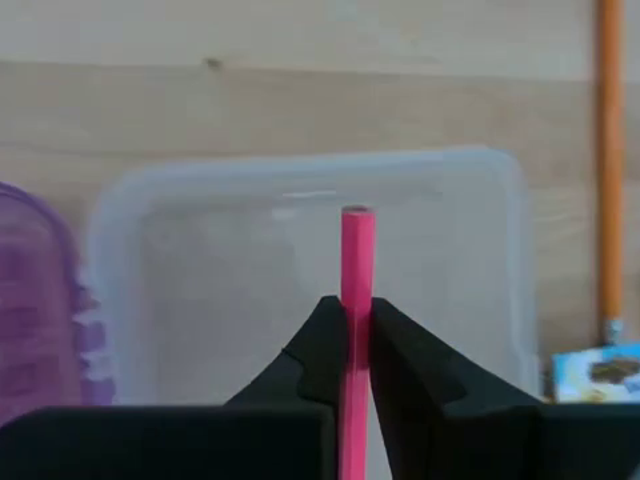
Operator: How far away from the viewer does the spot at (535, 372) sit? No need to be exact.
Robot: 20 centimeters
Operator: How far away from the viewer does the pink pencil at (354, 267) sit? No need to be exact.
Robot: 10 centimeters
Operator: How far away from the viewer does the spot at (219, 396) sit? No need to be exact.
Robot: 15 centimeters
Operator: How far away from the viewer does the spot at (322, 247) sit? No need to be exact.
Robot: 15 centimeters
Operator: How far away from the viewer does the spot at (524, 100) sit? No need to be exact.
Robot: 18 centimeters
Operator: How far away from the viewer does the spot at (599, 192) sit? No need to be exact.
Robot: 20 centimeters
